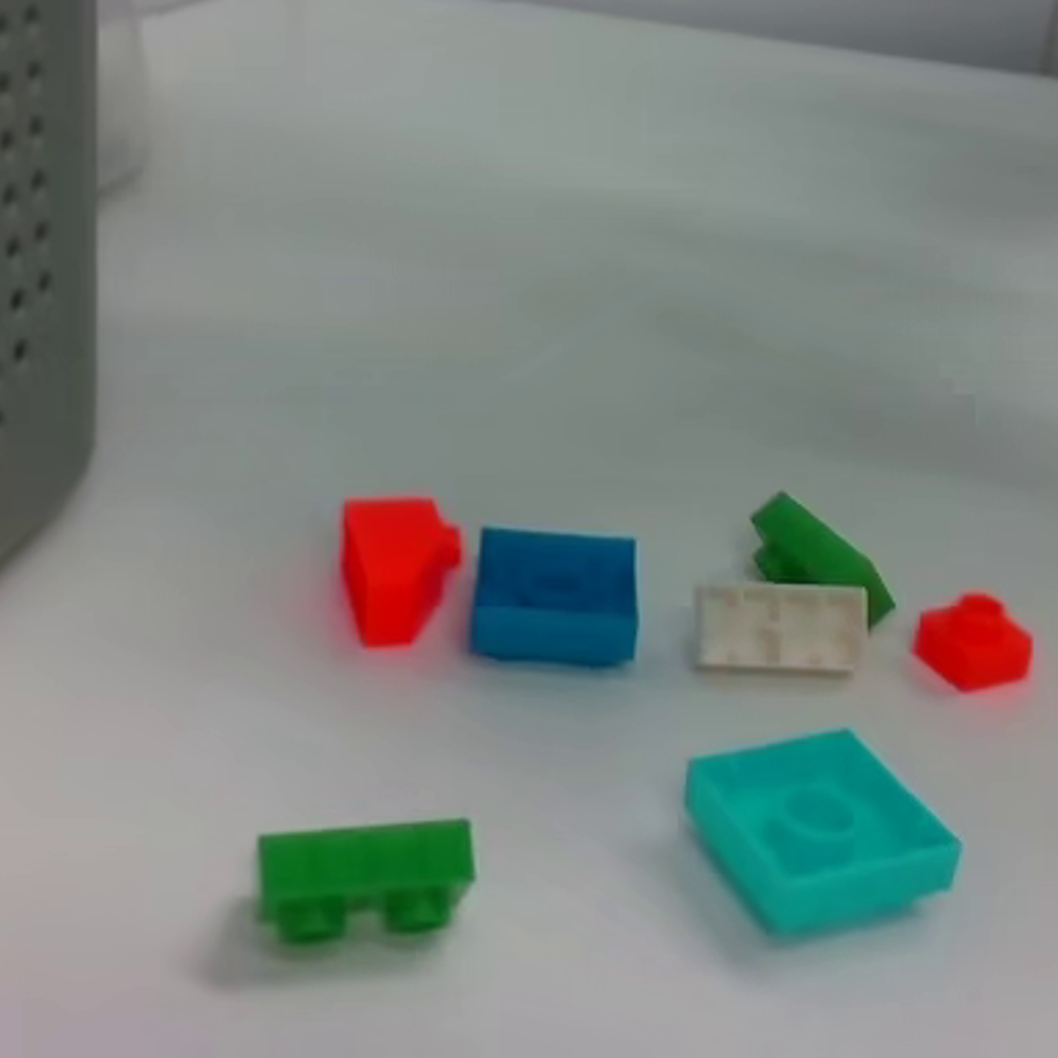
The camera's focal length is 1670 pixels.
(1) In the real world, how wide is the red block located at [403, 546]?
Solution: 20 mm
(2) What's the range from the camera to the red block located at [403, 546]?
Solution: 330 mm
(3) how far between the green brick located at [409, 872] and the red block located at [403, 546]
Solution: 94 mm
